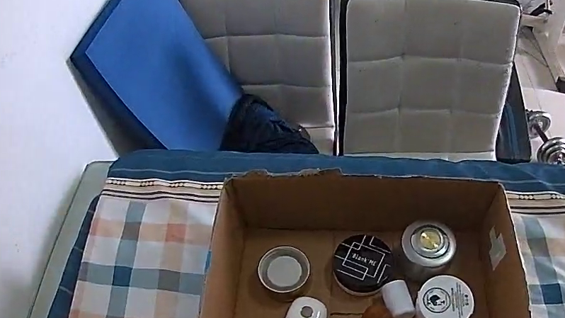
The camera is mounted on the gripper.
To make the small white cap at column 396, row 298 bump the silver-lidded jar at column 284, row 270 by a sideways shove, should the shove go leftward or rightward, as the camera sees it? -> Leftward
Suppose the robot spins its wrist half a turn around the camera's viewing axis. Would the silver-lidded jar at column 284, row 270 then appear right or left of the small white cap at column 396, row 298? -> Right
